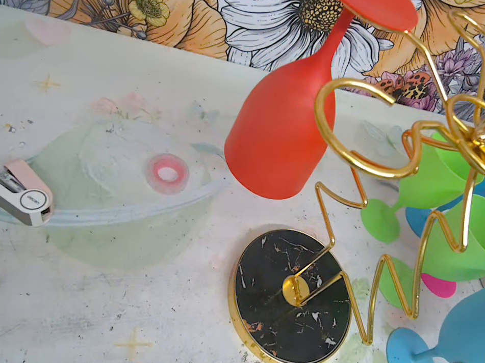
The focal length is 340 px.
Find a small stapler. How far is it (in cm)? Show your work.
Pixel: (15, 188)
Edges: (0, 173), (44, 223)
Span in pixels = √((44 − 0)² + (223 − 173)²) = 67 px
Physical span ≈ 6.2 cm
Depth = focal length × physical span / span in pixels = 340 × 6.2 / 67 = 31.5 cm
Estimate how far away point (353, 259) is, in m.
0.495
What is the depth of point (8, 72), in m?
0.419
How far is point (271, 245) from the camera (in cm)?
42.5
